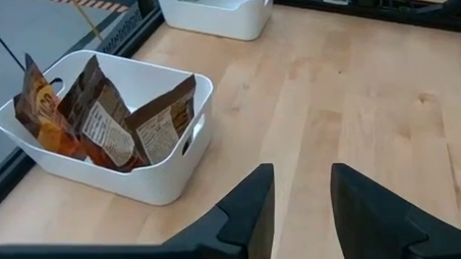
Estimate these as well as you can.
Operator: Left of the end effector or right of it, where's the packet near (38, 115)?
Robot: left
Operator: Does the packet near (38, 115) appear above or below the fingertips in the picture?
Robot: above
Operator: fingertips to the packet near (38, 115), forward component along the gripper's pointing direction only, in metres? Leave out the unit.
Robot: 0.209
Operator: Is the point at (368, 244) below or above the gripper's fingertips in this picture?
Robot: below
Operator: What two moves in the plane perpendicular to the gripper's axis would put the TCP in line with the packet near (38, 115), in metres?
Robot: left: 0.239, down: 0.045
